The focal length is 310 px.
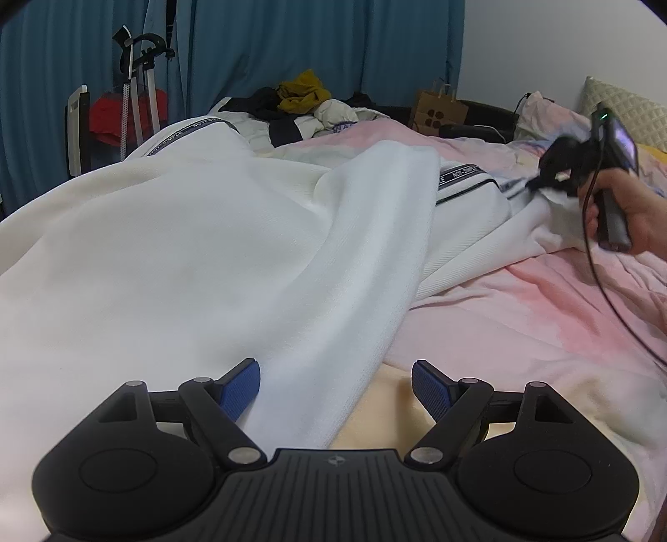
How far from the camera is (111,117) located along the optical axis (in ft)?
3.045

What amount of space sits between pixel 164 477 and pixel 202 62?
1.650m

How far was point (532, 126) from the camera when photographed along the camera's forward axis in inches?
38.60

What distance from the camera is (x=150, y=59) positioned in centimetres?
79.6

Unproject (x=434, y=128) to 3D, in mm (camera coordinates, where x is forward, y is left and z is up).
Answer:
(1589, -574, 963)

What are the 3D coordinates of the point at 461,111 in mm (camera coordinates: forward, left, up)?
(1483, -724, 1047)

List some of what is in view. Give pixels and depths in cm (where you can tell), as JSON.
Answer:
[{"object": "large white sweater", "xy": [188, 259]}, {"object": "stand", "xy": [126, 114], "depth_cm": 90.2}, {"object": "brown paper bag", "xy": [440, 111], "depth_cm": 151.0}]

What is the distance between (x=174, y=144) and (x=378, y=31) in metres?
1.755

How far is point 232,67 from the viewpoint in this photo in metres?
1.167

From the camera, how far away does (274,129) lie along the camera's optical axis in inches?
41.97

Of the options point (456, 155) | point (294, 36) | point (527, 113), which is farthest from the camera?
point (294, 36)

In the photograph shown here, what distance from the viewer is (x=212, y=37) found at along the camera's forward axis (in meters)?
1.021

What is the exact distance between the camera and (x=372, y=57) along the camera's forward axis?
141.3 cm

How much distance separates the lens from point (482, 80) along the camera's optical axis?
5.079 feet

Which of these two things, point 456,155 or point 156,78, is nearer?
point 456,155

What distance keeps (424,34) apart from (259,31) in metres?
1.052

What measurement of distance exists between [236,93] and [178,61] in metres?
0.357

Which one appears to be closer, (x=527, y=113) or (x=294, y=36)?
(x=527, y=113)
